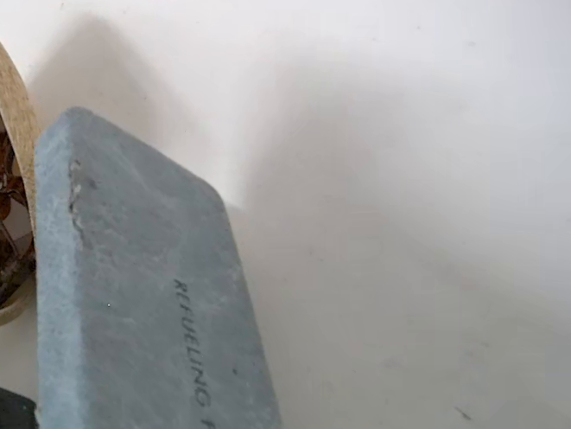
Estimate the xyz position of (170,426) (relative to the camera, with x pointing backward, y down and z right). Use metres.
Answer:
(-0.112, 0.039, -0.022)

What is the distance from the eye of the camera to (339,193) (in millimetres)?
207

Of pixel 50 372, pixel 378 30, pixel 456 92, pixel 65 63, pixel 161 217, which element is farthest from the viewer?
pixel 65 63

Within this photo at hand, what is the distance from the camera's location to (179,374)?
0.410 ft

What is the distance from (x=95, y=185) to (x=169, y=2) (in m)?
0.191

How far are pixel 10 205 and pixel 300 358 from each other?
0.140 m

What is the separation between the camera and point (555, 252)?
17.5 cm

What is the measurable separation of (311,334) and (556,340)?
2.23 inches

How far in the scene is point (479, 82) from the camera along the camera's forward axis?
0.207m

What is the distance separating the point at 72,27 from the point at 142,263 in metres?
0.251

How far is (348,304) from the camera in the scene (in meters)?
0.186

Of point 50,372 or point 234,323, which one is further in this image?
point 234,323

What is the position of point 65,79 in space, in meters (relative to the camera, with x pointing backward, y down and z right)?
(-0.314, -0.073, -0.122)

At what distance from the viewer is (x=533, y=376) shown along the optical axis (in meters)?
0.162

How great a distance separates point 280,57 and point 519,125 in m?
0.090

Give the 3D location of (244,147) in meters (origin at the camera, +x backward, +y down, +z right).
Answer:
(-0.233, -0.024, -0.017)

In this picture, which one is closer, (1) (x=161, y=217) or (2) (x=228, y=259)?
(1) (x=161, y=217)

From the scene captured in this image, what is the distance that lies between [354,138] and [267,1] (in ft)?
0.292

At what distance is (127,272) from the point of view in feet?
0.427

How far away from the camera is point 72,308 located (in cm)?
10.8

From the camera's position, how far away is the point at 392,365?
0.173m

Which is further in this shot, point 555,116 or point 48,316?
point 555,116

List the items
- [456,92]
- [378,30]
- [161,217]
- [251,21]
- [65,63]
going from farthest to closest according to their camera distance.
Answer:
1. [65,63]
2. [251,21]
3. [378,30]
4. [456,92]
5. [161,217]
